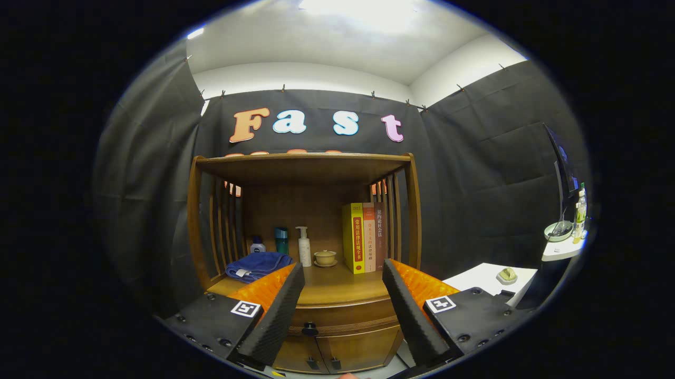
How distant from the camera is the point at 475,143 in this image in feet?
4.00

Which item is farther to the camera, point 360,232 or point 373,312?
point 360,232

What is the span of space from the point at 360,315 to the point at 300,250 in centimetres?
43.0

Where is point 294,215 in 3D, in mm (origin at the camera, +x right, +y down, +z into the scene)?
(-222, 99, 776)

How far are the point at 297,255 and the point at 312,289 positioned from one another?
1.011 ft

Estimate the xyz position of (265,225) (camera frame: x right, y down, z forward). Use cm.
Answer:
(-35.8, 15.6, 74.0)

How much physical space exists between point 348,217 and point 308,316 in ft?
1.44

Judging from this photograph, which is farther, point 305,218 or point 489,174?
point 489,174

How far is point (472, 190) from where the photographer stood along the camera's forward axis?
4.170 ft

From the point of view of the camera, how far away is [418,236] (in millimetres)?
407

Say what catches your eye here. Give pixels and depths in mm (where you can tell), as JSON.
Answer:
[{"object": "white pump bottle", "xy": [304, 246], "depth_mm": 709}, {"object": "folded blue towel", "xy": [258, 265], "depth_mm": 494}, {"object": "teal bottle", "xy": [280, 239], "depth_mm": 691}, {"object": "white table", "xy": [488, 279]}, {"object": "closed drawer", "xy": [343, 316], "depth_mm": 357}, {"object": "saucer", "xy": [326, 266], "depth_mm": 682}]

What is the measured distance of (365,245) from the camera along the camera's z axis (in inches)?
23.78

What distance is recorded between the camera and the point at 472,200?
1.26 metres

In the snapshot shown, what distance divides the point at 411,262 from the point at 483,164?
143.6 centimetres

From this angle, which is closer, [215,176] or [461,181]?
[215,176]

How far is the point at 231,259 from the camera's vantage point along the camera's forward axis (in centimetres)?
52.7

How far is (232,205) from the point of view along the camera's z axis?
610 millimetres

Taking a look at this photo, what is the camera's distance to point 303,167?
1.634 ft
